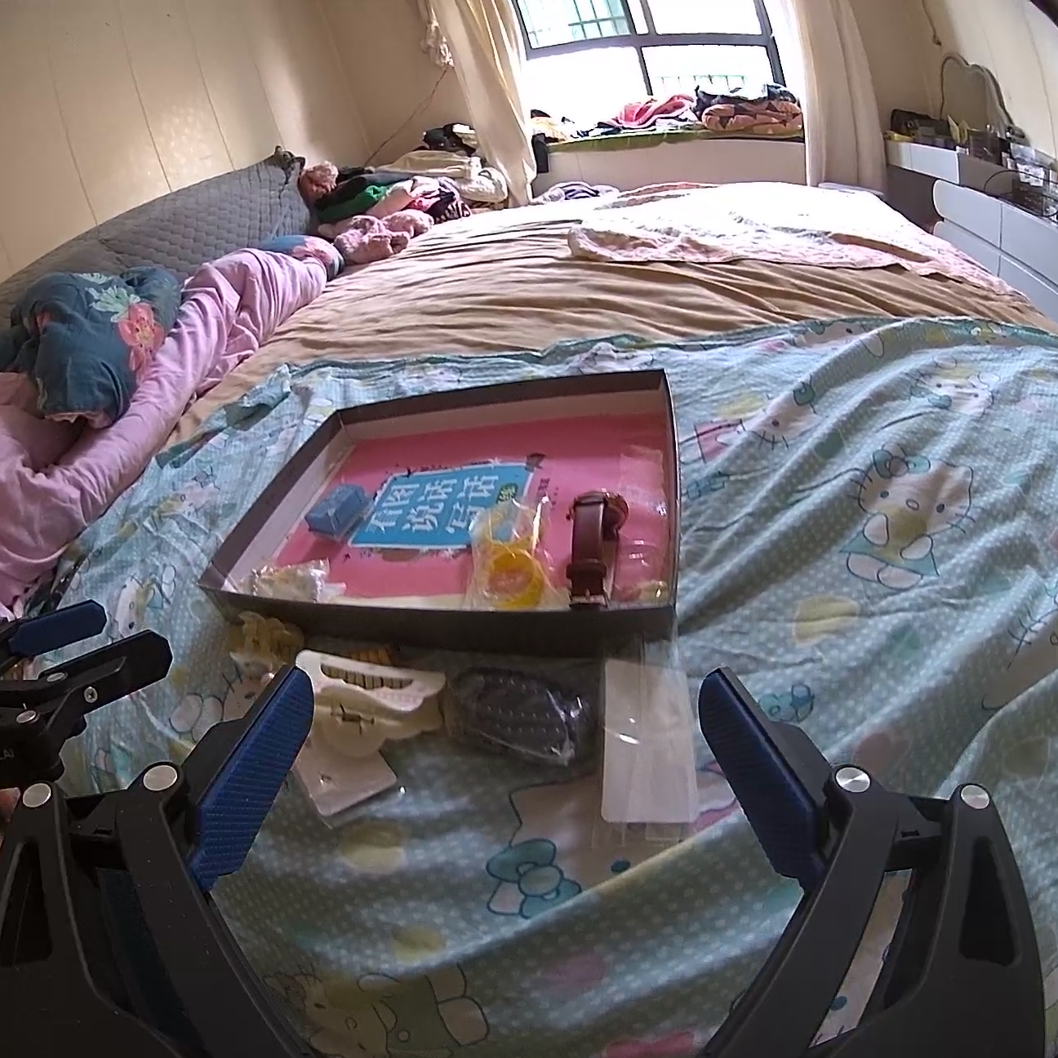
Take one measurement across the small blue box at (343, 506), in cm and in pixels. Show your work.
Real size ≈ 4.6 cm
Edges: (317, 533), (362, 488)
Size in pixels = √((362 - 317)² + (533 - 488)²) = 64 px
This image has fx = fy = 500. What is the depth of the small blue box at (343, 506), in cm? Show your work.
Distance = focal length × real size / size in pixels = 500 × 4.6 / 64 = 35.9 cm
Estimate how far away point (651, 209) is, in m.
1.050
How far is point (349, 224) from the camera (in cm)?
156.6
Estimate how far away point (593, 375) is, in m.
0.371
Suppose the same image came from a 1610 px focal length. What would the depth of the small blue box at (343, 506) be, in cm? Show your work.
Distance = focal length × real size / size in pixels = 1610 × 4.6 / 64 = 115.7 cm
